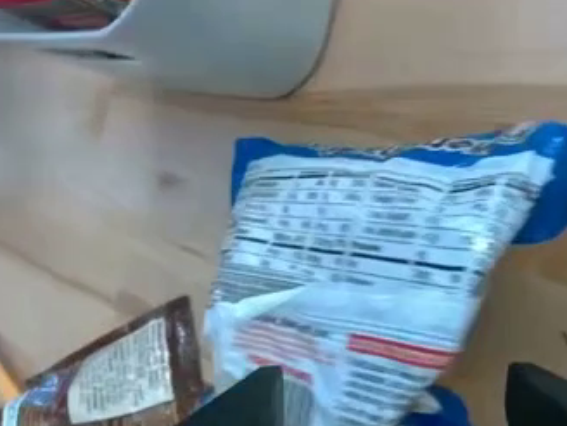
the blue-and-white snack bag at 382,288 relative to gripper ... left by 0.4 centimetres, then up by 1.2 centimetres, then forward by 2.8 centimetres
